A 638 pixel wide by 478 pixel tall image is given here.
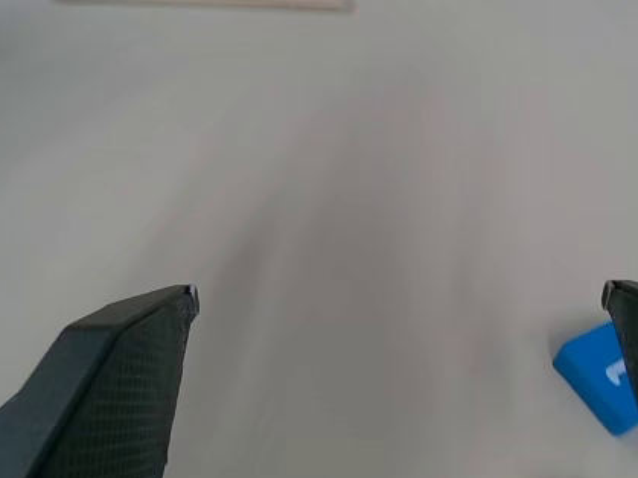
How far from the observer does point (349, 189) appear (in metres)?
0.246

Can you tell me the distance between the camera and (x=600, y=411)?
0.171 m

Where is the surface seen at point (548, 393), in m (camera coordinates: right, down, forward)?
(0.072, 0.048, 0.180)

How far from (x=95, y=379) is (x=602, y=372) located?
0.508 ft

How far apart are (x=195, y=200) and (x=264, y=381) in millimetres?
87

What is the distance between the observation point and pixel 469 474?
16.3 centimetres

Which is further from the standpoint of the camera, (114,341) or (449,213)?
(449,213)

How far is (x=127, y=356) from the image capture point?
76 millimetres

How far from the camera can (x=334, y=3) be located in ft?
1.190

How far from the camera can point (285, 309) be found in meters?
0.201

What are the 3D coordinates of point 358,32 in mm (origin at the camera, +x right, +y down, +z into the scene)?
(22, -115, 338)

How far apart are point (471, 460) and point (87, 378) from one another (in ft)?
0.422

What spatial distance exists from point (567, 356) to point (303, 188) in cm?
12.0

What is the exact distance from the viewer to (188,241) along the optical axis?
223 mm

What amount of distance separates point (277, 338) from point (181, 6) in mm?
233

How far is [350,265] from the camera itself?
0.217 m

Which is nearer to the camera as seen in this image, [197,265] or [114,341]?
[114,341]

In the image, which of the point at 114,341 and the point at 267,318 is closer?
the point at 114,341

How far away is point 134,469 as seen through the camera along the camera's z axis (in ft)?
0.249

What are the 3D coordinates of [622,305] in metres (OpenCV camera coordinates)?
(0.051, 0.011, 0.096)
